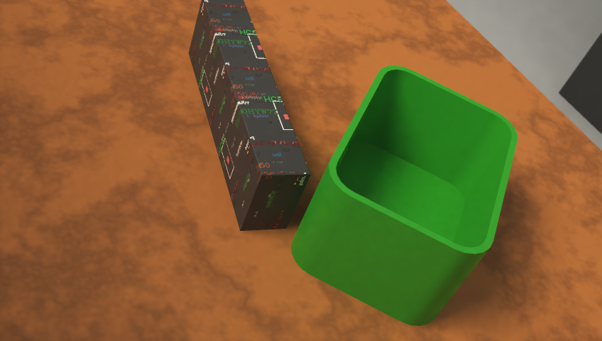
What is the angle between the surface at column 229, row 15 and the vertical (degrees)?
90°.
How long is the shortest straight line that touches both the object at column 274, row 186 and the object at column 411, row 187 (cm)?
0.7 centimeters.
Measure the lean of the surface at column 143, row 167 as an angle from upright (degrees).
90°.
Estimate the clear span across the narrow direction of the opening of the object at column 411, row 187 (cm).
9.8 centimeters.
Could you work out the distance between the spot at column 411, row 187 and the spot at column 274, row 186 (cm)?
14.1 centimeters.
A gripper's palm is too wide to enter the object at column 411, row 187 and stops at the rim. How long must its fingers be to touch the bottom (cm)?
7.4 centimeters.
